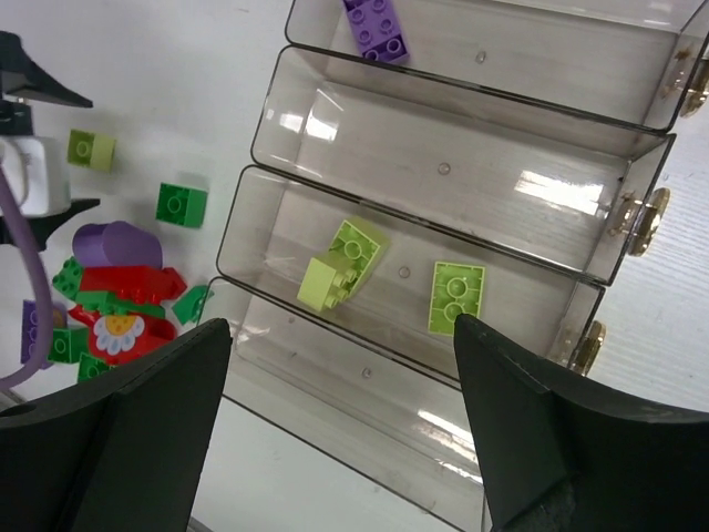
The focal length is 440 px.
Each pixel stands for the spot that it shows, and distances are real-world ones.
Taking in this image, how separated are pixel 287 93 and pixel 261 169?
63 mm

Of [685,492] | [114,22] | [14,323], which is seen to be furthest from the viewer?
[14,323]

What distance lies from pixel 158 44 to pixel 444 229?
11.79 inches

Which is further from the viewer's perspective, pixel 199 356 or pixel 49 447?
pixel 199 356

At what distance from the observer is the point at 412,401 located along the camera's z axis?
32.1 cm

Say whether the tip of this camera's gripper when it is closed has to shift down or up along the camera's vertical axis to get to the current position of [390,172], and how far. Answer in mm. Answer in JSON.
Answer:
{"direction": "up", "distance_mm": 89}

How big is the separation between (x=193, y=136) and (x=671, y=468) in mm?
392

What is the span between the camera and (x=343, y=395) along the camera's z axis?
1.109 feet

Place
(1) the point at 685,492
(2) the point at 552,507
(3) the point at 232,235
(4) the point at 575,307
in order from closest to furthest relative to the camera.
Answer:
(1) the point at 685,492, (2) the point at 552,507, (4) the point at 575,307, (3) the point at 232,235

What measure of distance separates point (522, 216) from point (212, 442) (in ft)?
1.03

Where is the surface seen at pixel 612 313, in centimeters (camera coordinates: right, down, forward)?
(16.2, 2.8, 27.6)

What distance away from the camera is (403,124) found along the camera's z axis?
0.31m

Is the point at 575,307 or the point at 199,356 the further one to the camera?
the point at 575,307

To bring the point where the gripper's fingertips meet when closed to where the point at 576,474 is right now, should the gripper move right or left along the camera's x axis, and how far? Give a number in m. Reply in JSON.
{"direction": "right", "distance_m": 0.039}

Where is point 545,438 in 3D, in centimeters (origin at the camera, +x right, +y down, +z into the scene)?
(3.3, 3.0, 7.7)

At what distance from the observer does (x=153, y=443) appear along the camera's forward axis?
0.306ft

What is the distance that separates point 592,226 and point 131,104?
0.39 m

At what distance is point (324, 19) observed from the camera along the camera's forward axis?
1.081 feet

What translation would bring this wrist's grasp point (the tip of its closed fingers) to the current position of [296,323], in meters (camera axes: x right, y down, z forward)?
(-0.043, 0.024, 0.199)

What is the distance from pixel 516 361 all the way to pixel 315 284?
0.20 metres

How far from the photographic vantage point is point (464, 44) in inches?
11.72

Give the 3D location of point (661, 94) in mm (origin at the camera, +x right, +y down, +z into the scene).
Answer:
(179, -102, 253)

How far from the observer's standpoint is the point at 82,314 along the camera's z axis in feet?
1.34

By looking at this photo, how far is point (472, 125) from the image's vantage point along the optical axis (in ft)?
0.97

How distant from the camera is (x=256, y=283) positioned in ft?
1.17

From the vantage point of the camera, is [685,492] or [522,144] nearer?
[685,492]

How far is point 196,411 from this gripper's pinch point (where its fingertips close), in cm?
5.3
